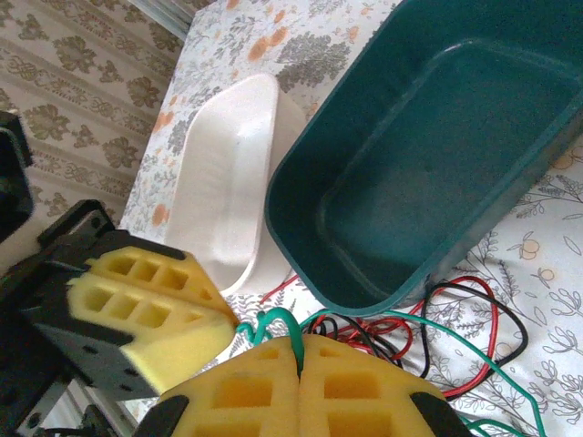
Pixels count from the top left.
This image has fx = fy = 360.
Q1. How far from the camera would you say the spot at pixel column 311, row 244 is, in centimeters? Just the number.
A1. 32.7

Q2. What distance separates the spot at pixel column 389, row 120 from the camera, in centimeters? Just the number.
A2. 33.0

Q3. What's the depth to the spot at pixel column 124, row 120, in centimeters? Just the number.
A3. 74.1

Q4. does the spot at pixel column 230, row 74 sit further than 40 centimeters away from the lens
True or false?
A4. true

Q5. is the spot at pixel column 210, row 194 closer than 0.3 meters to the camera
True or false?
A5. false

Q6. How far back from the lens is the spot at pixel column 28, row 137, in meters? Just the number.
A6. 0.629

